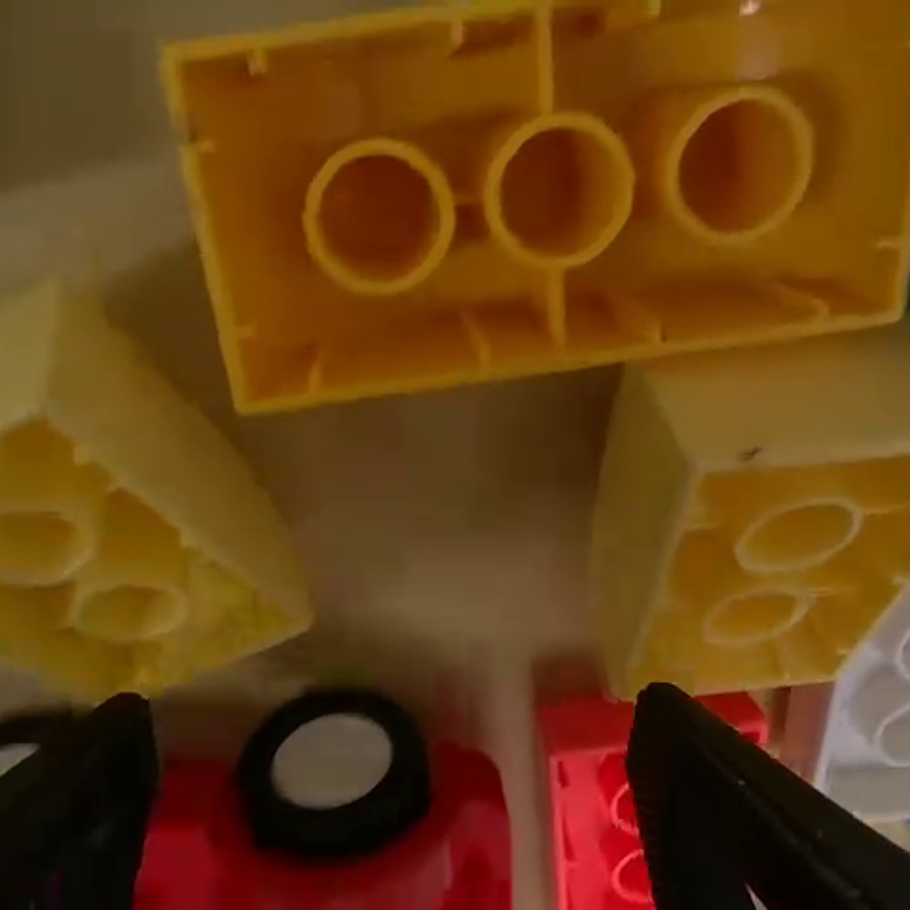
- Estimate the straight-line distance from the gripper tips to the yellow brick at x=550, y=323. I need it in m. Just the number.
= 0.054
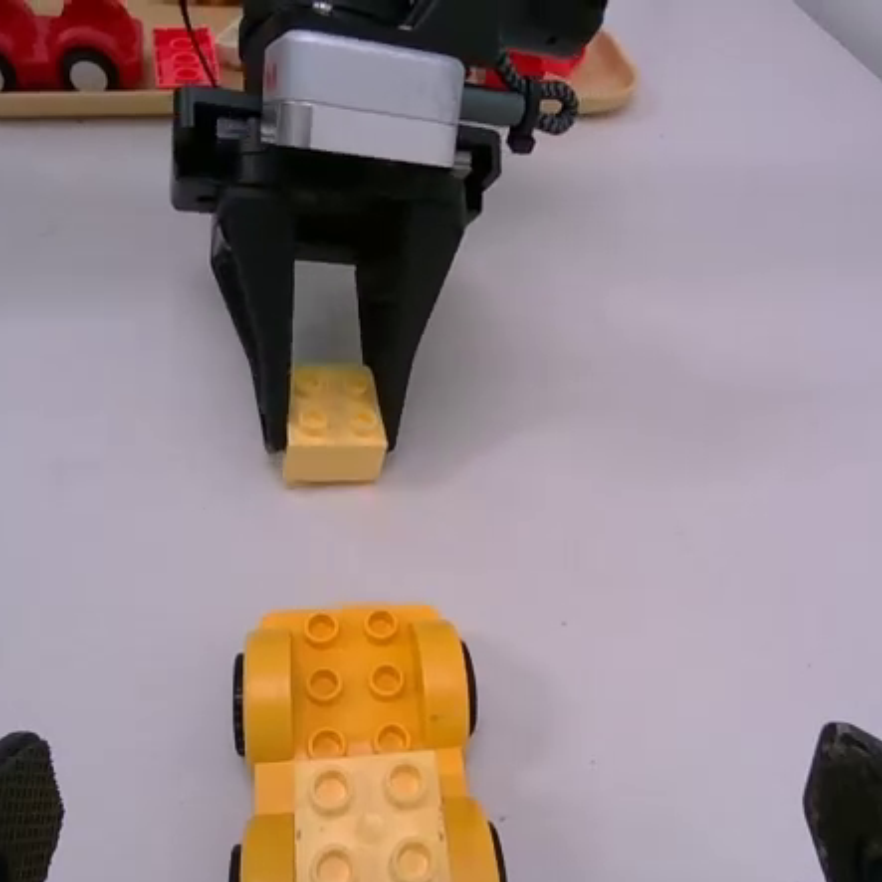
- Estimate the straight-line distance from the gripper tips to the light yellow block at x=375, y=847. I need it in m. Just the number.
= 0.079
